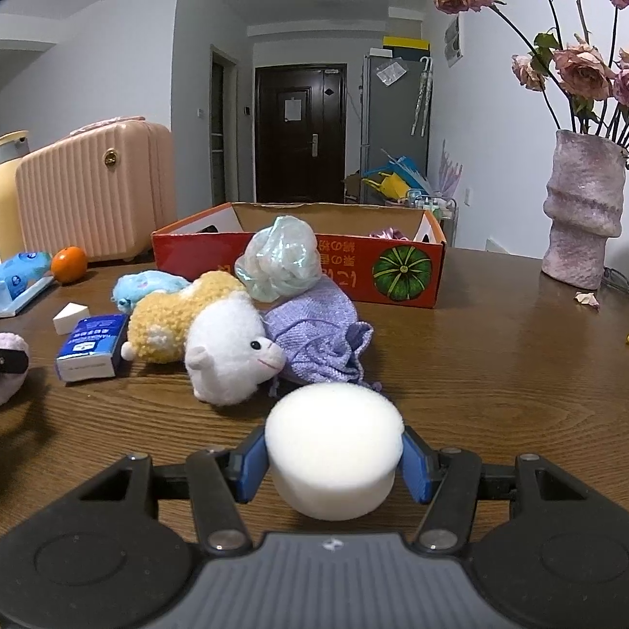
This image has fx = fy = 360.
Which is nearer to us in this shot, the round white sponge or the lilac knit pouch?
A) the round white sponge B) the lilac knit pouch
A
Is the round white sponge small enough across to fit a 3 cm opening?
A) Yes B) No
B
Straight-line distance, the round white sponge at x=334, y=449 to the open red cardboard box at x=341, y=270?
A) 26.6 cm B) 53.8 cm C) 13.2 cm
A
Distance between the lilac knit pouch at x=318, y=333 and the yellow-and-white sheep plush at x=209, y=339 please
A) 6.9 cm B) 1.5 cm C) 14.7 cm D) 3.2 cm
A
